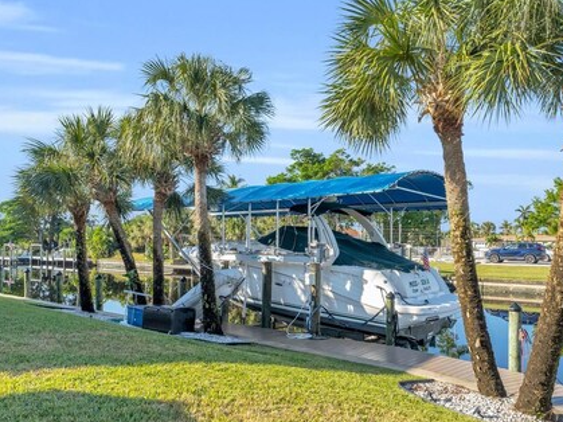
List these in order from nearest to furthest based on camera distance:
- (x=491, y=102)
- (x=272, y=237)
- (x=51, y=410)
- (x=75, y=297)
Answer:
(x=51, y=410), (x=491, y=102), (x=272, y=237), (x=75, y=297)

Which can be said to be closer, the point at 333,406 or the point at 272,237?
the point at 333,406

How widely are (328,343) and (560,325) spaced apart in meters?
6.76

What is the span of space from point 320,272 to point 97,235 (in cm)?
4297

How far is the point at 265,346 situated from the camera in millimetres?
11904

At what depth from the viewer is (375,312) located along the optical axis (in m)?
14.2

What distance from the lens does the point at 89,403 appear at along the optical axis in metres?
4.78

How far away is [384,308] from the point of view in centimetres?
1360

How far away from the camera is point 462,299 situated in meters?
7.06

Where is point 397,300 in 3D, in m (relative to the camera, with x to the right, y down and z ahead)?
(2.72, 2.10, 13.34)

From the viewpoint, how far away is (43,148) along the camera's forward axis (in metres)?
18.1

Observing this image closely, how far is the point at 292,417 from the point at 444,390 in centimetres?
333

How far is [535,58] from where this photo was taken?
6.12m

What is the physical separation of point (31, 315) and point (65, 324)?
1505 millimetres

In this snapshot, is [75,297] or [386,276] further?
[75,297]

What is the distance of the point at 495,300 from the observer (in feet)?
81.2

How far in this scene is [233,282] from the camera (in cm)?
1595

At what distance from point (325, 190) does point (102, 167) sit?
21.6 ft

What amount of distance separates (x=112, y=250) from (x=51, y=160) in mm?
42017

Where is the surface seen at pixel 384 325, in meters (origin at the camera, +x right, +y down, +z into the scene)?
(2.56, 2.85, 14.04)

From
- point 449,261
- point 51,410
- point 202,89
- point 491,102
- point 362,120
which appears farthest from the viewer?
point 449,261

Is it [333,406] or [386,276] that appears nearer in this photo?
[333,406]

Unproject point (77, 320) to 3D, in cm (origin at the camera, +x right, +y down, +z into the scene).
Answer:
(-364, 197, 1067)
